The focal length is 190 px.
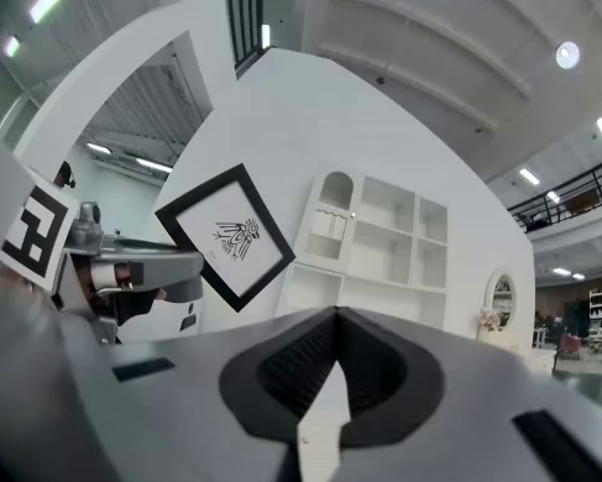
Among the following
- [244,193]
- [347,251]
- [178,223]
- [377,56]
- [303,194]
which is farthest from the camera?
[377,56]

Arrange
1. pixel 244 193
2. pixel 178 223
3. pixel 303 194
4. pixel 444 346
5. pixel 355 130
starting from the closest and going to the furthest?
pixel 444 346 < pixel 178 223 < pixel 244 193 < pixel 303 194 < pixel 355 130

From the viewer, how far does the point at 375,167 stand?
134.7 cm

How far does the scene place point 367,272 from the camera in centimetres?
120.2

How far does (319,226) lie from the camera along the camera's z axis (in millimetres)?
1006

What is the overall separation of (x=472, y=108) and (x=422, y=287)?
423.2cm

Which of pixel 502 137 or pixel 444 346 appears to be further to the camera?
pixel 502 137

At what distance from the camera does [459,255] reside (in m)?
1.22

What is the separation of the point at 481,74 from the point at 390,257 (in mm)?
3950

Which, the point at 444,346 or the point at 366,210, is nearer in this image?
the point at 444,346

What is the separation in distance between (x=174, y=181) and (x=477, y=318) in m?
2.68

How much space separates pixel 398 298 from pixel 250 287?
121.2cm

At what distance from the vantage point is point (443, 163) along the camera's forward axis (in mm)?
1432

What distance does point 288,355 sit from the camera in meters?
0.08

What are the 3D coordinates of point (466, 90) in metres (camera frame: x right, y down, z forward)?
(3.067, -2.847, 1.942)

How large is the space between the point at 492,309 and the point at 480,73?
12.903 feet

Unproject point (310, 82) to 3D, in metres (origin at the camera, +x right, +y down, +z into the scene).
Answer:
(0.030, -1.690, 1.581)

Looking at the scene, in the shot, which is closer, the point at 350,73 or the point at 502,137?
the point at 350,73

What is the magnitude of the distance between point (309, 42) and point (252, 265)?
3.79 m

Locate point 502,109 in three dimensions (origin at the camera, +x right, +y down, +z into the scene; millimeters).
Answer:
(4041, -2630, 1806)

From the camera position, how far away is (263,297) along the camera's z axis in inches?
43.14

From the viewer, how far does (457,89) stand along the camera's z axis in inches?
79.70

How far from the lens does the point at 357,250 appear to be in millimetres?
1229
